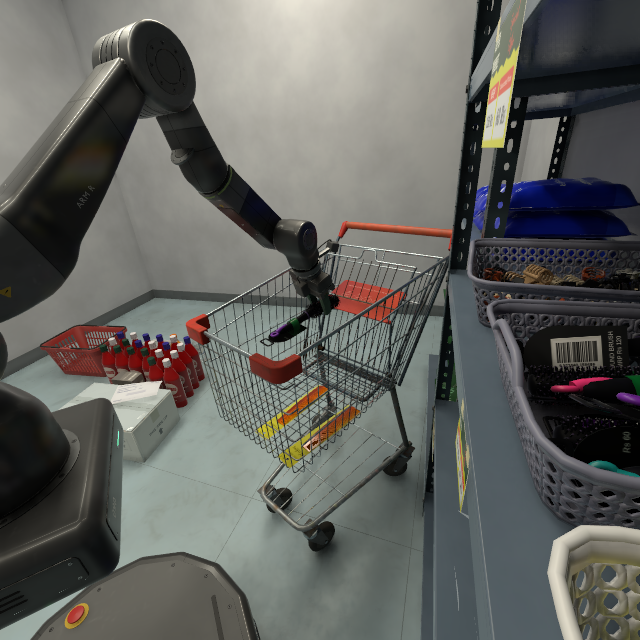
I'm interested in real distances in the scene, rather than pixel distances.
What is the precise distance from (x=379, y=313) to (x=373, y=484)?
2.350ft

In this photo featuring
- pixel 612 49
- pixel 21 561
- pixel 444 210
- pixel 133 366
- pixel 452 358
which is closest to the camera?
pixel 21 561

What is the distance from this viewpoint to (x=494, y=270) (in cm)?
67.0

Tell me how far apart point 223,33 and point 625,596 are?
291.1 centimetres

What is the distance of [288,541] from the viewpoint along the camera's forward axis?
112.3 cm

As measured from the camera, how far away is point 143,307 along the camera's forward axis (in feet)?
10.29

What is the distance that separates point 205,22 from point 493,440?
2.88 meters

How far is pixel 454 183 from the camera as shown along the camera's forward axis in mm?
2121

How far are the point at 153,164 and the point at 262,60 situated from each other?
1.21 m

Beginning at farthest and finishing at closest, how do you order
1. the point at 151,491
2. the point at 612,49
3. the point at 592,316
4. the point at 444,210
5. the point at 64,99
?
the point at 64,99
the point at 444,210
the point at 151,491
the point at 612,49
the point at 592,316

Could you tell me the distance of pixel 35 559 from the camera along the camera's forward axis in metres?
0.32

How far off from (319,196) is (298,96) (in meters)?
0.63

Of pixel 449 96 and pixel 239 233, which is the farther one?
pixel 239 233

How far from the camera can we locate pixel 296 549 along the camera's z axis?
1098 mm

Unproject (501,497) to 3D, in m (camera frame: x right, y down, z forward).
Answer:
(0.152, 0.149, 0.276)

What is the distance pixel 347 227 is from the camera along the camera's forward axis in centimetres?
129.0

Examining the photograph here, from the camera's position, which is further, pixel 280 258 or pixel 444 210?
pixel 280 258

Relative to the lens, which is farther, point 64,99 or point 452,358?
point 64,99

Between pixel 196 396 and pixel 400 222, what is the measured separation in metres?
1.76

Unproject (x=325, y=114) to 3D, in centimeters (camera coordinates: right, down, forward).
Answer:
(3.6, -135.3, 216.6)

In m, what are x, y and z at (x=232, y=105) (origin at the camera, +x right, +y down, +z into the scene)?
(-0.615, -1.508, 2.313)

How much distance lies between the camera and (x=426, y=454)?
1301mm

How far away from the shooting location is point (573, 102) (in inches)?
42.73
